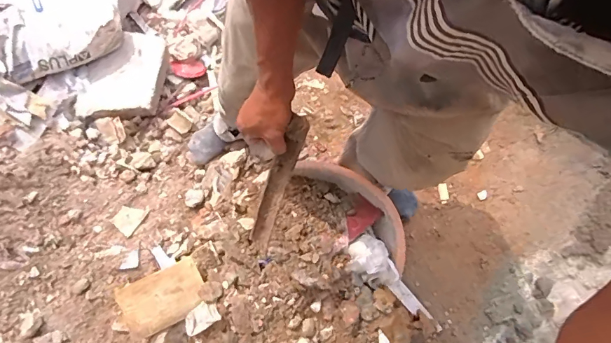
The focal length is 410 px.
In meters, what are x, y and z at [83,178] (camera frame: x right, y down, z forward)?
(-0.586, 0.018, 1.045)

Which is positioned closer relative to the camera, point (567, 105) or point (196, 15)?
point (567, 105)

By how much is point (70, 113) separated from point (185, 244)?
47.2 cm

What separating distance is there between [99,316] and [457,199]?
100.7 centimetres

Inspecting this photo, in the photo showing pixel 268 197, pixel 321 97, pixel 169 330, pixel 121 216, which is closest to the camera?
pixel 268 197

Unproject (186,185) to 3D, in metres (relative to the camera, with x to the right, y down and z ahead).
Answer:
(-0.342, 0.041, 1.153)

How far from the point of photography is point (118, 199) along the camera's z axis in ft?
3.502

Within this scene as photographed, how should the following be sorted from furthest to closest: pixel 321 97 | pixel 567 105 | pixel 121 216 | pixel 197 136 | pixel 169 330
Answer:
pixel 321 97 → pixel 197 136 → pixel 121 216 → pixel 169 330 → pixel 567 105

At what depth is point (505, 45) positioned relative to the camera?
0.280 m

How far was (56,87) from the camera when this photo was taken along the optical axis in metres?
1.063

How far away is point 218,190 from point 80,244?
37.6cm

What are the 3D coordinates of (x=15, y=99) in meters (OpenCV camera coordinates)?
(-0.727, -0.181, 0.986)

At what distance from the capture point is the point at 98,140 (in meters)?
1.108

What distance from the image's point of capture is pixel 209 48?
1296mm

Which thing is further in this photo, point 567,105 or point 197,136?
point 197,136

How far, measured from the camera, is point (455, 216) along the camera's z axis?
116.1cm

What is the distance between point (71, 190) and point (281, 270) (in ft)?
1.912

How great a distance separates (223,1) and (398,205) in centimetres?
86.7

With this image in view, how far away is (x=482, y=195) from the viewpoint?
1201 millimetres

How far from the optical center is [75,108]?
107.9 centimetres

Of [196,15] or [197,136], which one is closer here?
[197,136]

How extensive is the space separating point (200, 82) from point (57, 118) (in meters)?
0.413

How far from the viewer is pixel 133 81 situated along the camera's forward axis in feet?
3.720
